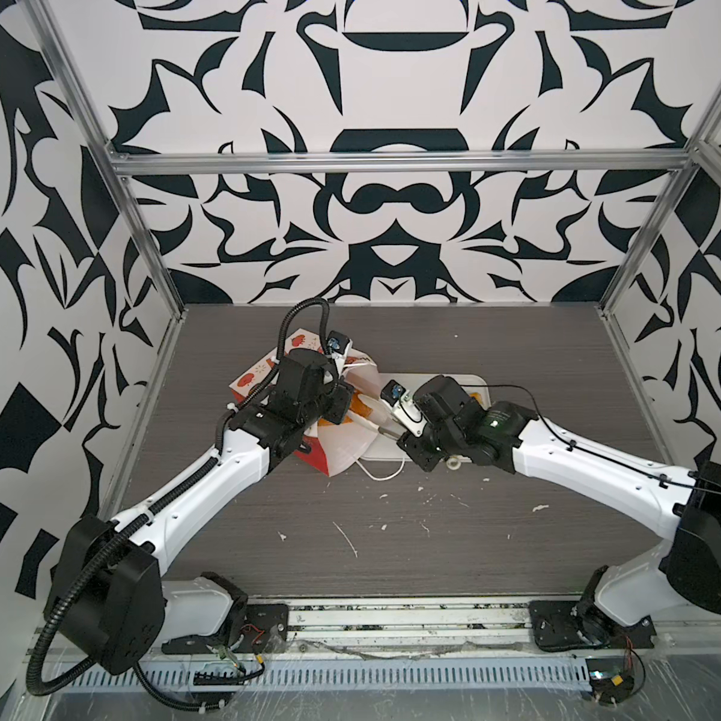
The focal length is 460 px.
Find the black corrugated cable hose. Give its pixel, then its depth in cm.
(35, 661), 35.5 cm
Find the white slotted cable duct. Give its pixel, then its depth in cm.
(383, 672), 71.5 cm
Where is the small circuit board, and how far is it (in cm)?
(611, 681), 70.9 cm
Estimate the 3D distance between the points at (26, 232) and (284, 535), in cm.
68.0
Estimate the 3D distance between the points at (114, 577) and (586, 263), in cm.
116.8
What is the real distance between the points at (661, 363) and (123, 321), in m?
1.22
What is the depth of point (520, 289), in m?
1.25
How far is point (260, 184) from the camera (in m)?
1.01
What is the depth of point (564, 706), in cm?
68.7
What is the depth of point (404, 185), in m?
1.01
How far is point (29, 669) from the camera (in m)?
0.36
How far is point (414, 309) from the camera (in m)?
1.29
